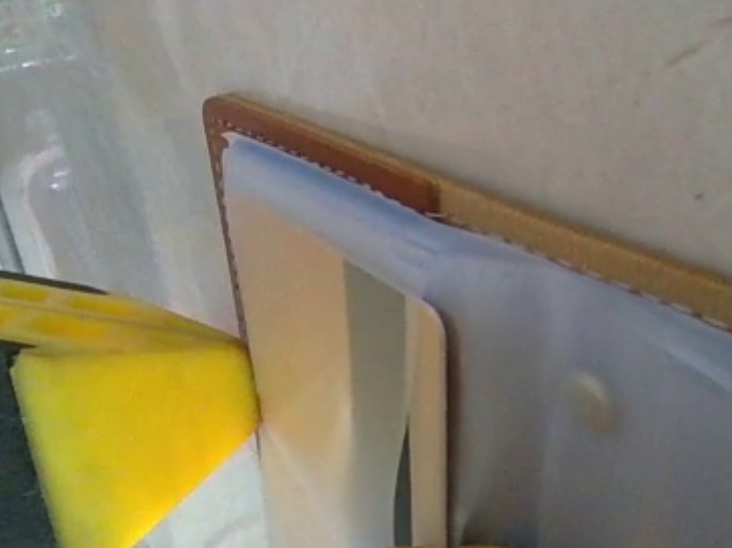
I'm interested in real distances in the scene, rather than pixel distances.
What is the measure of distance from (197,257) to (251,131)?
51 millimetres

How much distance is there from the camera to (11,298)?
0.137 meters

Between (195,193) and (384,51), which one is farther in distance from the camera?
(195,193)

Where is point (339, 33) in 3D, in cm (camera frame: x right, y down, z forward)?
(-0.3, -2.8, 9.4)

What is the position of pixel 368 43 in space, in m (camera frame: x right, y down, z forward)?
(0.000, -0.026, 0.090)

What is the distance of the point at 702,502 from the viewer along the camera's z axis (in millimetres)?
66

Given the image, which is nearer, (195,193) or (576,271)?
(576,271)

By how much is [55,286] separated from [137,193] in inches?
1.50

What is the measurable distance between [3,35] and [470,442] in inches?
8.08

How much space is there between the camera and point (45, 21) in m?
0.195

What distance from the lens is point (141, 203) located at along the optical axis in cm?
18.1

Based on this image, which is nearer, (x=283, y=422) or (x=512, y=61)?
(x=512, y=61)

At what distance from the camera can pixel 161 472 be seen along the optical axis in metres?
0.123

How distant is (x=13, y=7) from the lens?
8.48 inches

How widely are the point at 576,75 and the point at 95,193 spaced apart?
169 mm

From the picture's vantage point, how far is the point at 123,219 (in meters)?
0.197

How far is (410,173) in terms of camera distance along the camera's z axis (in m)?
0.089

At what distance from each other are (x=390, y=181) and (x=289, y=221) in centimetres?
2.2

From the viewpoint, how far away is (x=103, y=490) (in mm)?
114

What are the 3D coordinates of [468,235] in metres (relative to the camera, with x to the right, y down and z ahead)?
(0.011, -0.004, 0.082)

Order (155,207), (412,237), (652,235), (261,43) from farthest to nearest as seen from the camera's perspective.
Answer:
(155,207)
(261,43)
(412,237)
(652,235)

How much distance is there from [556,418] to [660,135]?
0.102 ft

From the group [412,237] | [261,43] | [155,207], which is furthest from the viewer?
[155,207]
